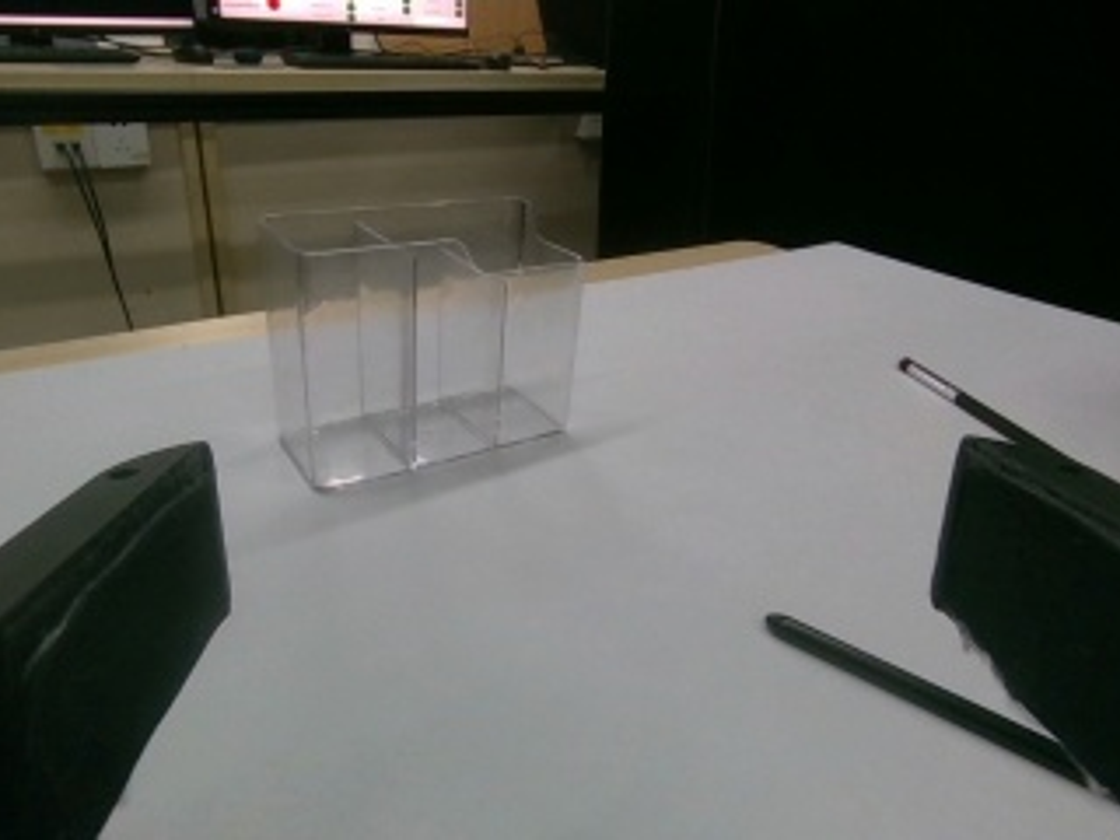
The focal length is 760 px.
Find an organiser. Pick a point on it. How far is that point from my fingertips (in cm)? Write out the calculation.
Where the fingertips would meet: at (570, 470), depth ≈ 11.4 cm
Organiser: at (425, 316), depth ≈ 29.8 cm
Forward = object depth - fingertip depth = 29.8 - 11.4 = 18.4 cm
Right of the fingertips ≈ -4.1 cm
Down from the fingertips ≈ -4.8 cm
Straight-line distance = sqrt(forward^2 + right^2 + down^2) = sqrt(18.4^2 + (-4.1)^2 + (-4.8)^2) = 19.5 cm
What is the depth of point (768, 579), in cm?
27.9
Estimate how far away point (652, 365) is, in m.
0.449
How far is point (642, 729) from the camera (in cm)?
21.6
